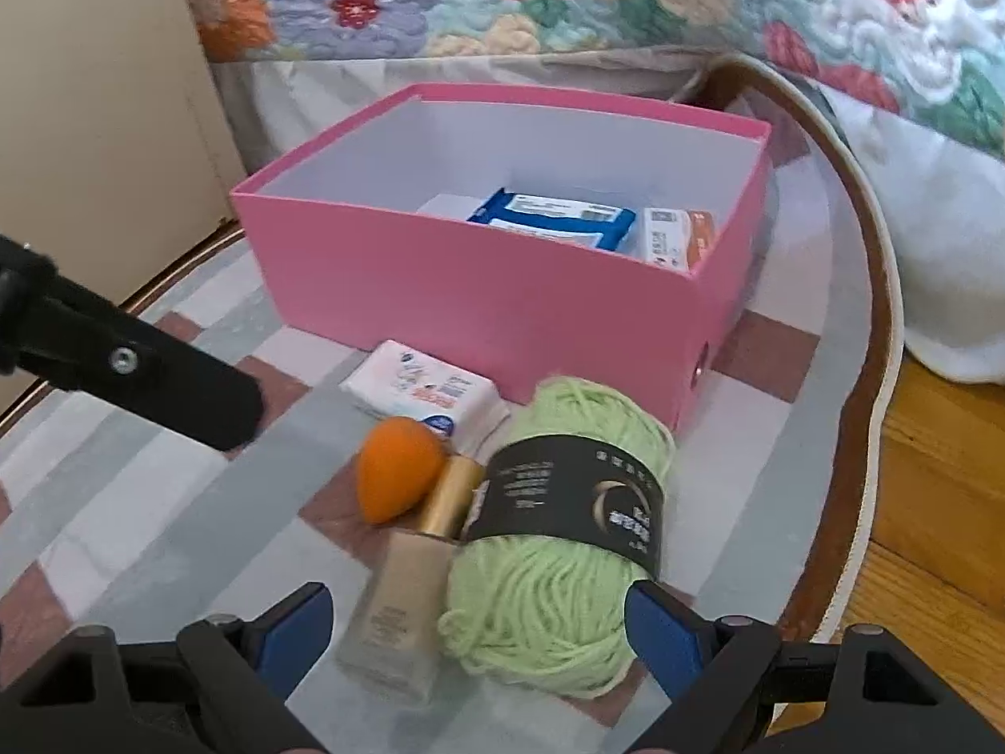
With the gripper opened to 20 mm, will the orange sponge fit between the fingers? No
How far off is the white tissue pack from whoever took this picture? 314 mm
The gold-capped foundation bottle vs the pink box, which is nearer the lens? The gold-capped foundation bottle
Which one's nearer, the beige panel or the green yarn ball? The green yarn ball
